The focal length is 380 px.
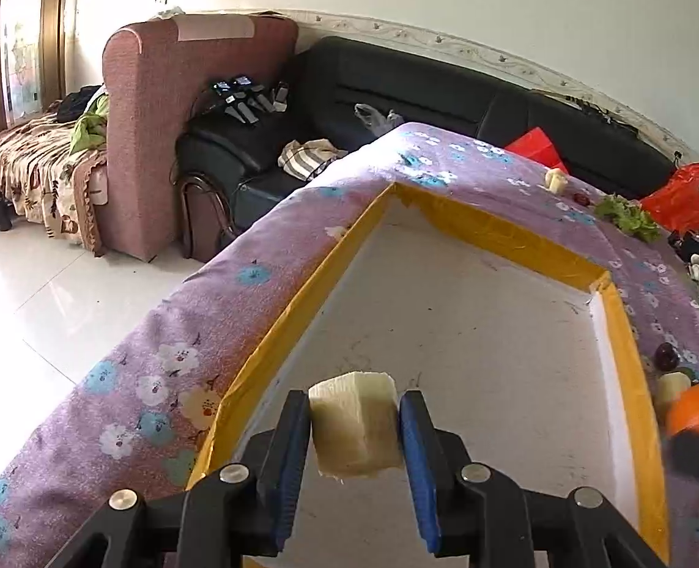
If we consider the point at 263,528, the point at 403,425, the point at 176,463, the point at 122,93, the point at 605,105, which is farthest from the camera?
the point at 605,105

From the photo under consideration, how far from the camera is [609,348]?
250 millimetres

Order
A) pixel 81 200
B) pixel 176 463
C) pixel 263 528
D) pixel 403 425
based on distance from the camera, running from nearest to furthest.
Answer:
1. pixel 263 528
2. pixel 403 425
3. pixel 176 463
4. pixel 81 200

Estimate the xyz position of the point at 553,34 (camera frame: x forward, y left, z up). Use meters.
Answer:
(1.187, -0.876, 1.103)

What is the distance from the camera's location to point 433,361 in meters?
0.227

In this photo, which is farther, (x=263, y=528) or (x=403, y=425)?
(x=403, y=425)

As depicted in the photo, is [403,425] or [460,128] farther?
[460,128]

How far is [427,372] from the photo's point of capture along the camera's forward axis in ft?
0.720

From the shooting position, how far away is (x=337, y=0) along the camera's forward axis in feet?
4.604

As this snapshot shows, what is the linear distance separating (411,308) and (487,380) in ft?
0.243

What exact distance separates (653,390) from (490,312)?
0.175 meters

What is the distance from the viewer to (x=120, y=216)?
118.8 cm

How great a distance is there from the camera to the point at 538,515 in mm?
64

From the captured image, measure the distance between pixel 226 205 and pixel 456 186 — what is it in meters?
0.943

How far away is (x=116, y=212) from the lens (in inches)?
46.71

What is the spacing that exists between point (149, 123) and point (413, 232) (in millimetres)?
1055

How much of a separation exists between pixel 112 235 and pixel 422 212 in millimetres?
1363

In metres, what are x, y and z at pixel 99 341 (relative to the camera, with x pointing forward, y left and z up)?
(1.026, 0.820, -0.177)

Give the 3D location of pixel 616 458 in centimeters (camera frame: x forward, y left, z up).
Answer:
(18.0, -17.5, -11.1)

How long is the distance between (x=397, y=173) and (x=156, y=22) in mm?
984

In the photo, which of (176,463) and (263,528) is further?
(176,463)

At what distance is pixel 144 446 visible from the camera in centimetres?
14.3

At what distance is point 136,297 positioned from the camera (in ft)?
3.919
